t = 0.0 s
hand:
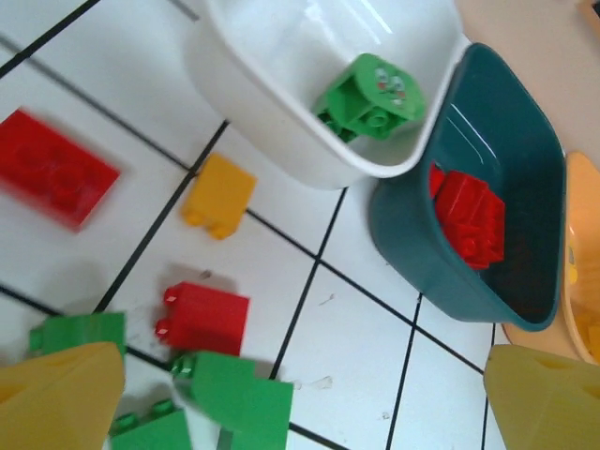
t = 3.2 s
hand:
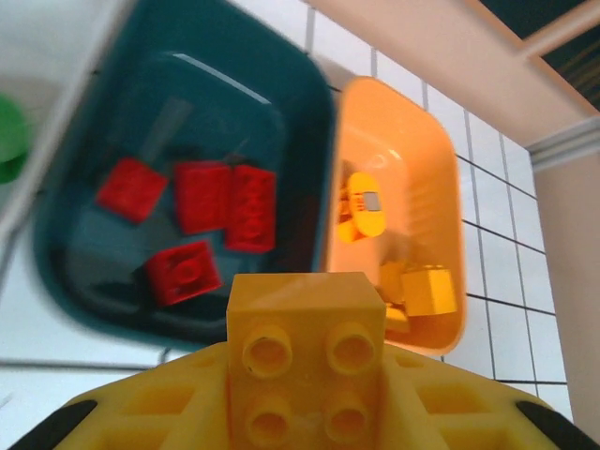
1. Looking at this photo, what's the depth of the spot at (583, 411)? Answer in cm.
55.9 centimeters.
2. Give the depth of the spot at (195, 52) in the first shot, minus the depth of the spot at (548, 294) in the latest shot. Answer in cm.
-36.7 centimeters.
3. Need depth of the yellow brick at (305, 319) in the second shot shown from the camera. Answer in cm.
7.3 centimeters.
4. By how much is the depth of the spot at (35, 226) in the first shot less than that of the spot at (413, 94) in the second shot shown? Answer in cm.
33.2 centimeters.
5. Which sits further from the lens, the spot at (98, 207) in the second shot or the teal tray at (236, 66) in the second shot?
The teal tray at (236, 66) in the second shot.
